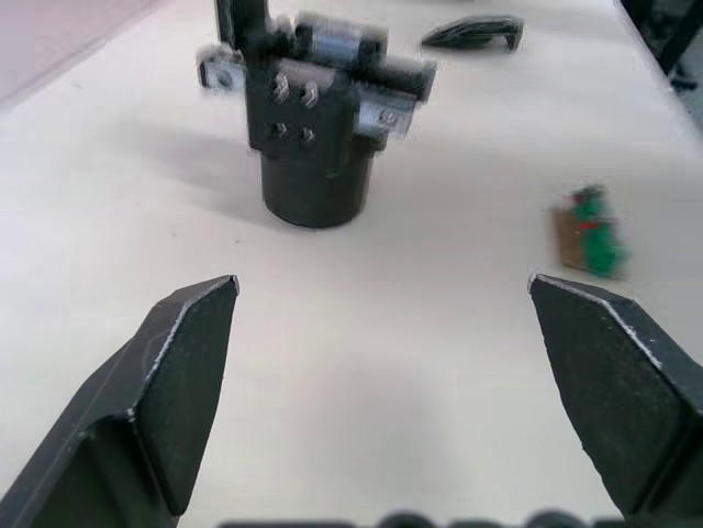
Looking through the camera, the spot at [629, 372] is about 6.7 centimetres away.
The difference in camera distance, the spot at [300, 239] minus the spot at [165, 414], is 13.7 centimetres.
The distance between the lens and the spot at [617, 393] is 7.0 centimetres.
The actual distance between the spot at [300, 239] and the spot at [617, 393] is close to 15.0 centimetres.
The spot at [594, 321] lies at roughly 7.6 centimetres from the camera.
From the look of it, the spot at [260, 78] is 15.5 centimetres from the camera.
From the viewpoint of this photo, the spot at [331, 59] is 16.7 centimetres away.
